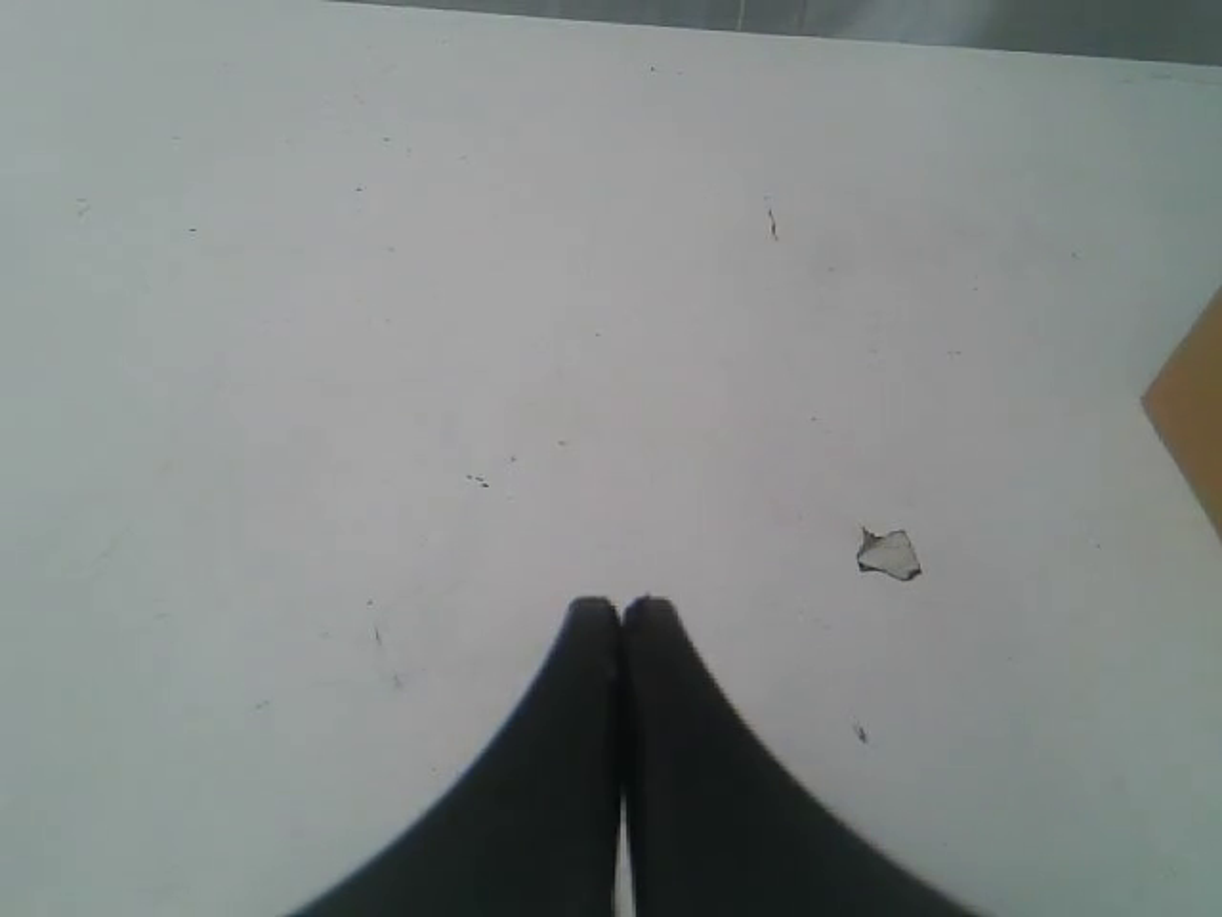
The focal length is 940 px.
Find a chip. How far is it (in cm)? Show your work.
Pixel: (888, 554)
Endpoints: (858, 553), (917, 556)
Apparent size = sqrt((917 - 858)**2 + (556 - 553)**2) = 59 px
Real size ~ 1.8 cm
Depth = focal length * real size / apparent size = 940 * 1.8 / 59 = 28.7 cm
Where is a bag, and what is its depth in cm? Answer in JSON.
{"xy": [1194, 421], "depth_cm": 32.5}
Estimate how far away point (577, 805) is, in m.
0.073
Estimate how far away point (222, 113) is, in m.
0.467
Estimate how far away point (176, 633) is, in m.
0.252
